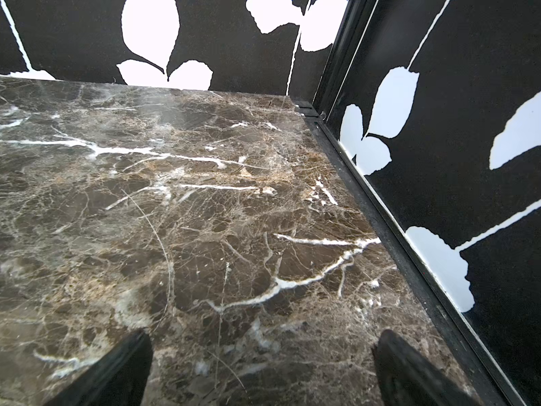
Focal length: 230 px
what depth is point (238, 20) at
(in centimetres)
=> 34.5
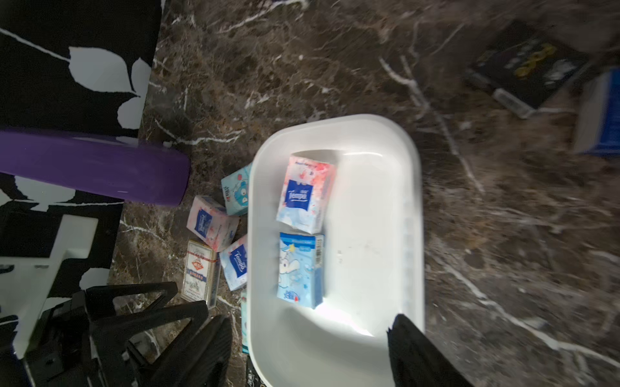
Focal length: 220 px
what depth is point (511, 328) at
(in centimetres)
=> 18.6
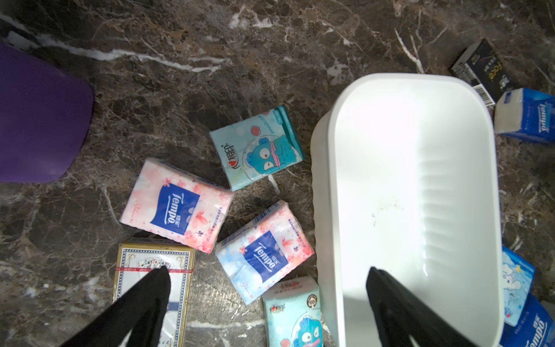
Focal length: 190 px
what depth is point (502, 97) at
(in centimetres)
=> 25.5
